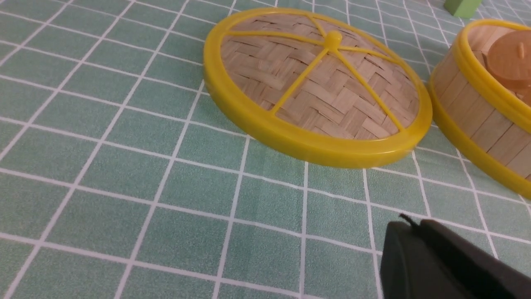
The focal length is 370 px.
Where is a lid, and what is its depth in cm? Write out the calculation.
Location: (327, 83)
Opposite edges: (206, 41), (423, 135)
Size in pixels = sqrt((423 - 206)^2 + (135 - 41)^2) = 236 px
Physical size: about 20.7 cm
Distance from the camera = focal length * physical size / size in pixels = 370 * 20.7 / 236 = 32.5 cm
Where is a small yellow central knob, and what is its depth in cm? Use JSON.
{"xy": [334, 37], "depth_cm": 33.2}
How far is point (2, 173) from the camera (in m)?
0.220
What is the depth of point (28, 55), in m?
0.291
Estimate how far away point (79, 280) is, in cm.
19.1
